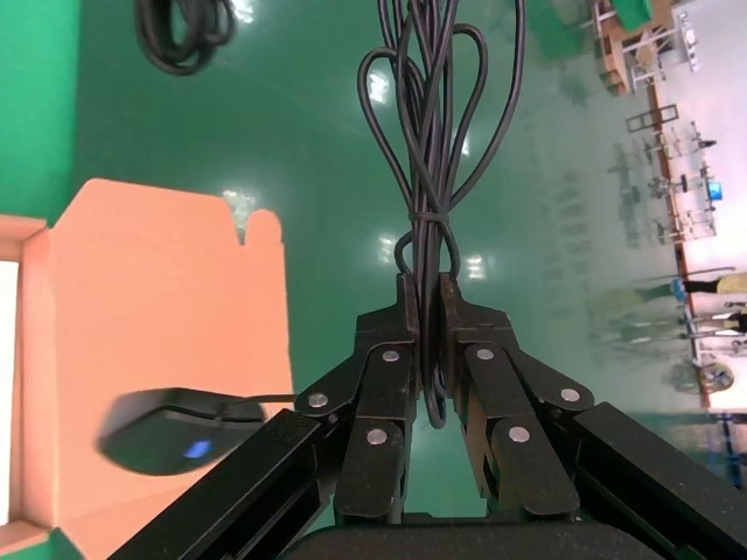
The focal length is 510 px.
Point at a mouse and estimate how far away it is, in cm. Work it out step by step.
Location: (172, 432)
Edge pixels: (195, 390), (195, 469)
Span in the image = 469 - 390 = 79 px
Physical span ~ 7.2 cm
Depth = focal length * physical span / span in the image = 510 * 7.2 / 79 = 46.5 cm
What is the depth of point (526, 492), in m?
0.076
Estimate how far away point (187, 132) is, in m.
0.576
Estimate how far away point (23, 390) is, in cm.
41.2
